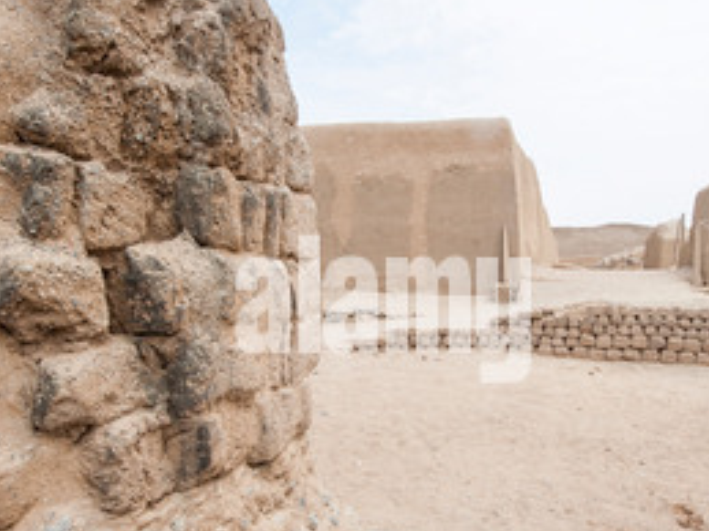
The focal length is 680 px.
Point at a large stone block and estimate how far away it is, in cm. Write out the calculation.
Position in the image: (94, 387)
Edge pixels: (36, 403), (149, 373)
Apparent span = √((149 − 36)² + (403 − 373)²) = 117 px
Physical span ≈ 19.1 cm
Depth = focal length × physical span / apparent span = 680 × 19.1 / 117 = 111.0 cm
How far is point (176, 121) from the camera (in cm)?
124.3
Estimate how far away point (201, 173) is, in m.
1.276
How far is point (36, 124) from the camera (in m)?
1.079
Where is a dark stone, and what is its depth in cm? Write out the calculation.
Position in the image: (209, 206)
Edge pixels: (190, 165), (231, 250)
Apparent span = √((231 − 190)² + (250 − 165)²) = 94 px
Physical span ≈ 17.8 cm
Depth = focal length × physical span / apparent span = 680 × 17.8 / 94 = 128.8 cm
